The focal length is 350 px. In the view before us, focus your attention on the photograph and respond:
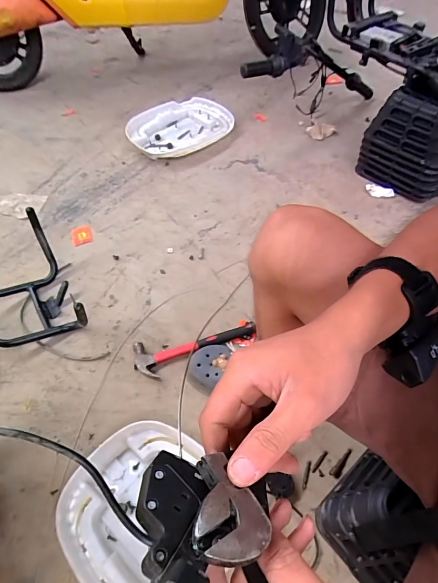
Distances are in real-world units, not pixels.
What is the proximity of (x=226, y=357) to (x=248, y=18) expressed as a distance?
1.627 metres

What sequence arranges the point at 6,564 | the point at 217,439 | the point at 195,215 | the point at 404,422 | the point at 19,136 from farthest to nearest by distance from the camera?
the point at 19,136 → the point at 195,215 → the point at 6,564 → the point at 404,422 → the point at 217,439

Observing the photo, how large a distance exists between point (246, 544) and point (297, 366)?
0.321 ft

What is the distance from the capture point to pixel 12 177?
122.2cm

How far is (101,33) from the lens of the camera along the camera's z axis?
1.801m

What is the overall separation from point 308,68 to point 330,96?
5.38 inches

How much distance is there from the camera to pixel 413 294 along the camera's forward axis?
0.258 m

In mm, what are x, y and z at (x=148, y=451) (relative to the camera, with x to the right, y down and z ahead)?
(-133, 304, 638)

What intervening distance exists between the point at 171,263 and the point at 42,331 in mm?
349

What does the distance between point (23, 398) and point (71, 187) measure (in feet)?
2.274

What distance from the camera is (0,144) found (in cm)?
133.6

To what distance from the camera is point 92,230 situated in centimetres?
106.7

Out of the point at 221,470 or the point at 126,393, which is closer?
the point at 221,470

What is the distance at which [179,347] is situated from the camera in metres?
0.778

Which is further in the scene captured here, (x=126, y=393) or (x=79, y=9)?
(x=79, y=9)

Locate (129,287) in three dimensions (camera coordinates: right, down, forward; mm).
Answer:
(-226, -4, 926)

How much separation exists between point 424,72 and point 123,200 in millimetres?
892

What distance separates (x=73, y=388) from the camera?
30.00 inches

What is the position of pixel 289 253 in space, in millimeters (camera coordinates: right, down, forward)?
(69, -34, 340)

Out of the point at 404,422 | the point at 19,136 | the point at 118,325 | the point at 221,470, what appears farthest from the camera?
the point at 19,136

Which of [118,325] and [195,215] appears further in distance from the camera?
[195,215]

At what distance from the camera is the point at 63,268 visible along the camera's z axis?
0.977 m

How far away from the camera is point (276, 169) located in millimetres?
1198
